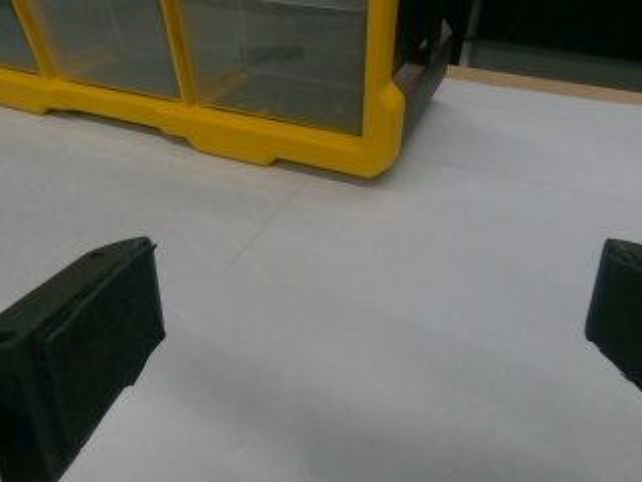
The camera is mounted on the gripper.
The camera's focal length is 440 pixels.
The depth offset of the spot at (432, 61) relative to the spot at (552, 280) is 76 mm.
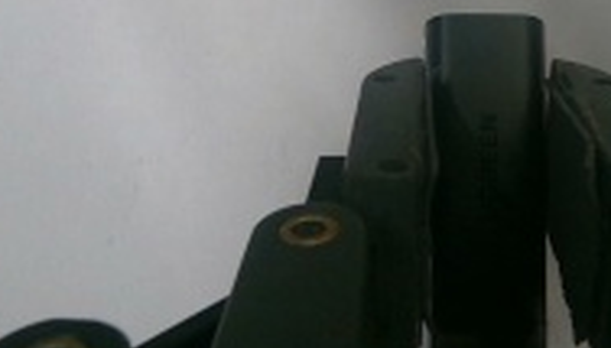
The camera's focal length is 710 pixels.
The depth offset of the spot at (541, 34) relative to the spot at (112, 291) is -39 mm.
